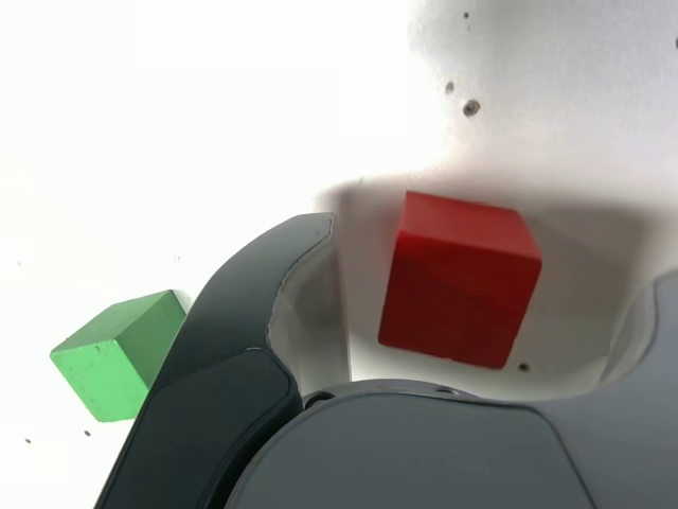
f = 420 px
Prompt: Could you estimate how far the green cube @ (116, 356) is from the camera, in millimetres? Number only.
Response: 165

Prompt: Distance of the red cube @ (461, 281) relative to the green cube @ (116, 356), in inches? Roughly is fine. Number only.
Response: 5

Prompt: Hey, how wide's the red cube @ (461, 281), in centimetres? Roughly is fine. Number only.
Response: 4

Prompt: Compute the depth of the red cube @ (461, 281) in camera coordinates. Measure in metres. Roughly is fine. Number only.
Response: 0.12

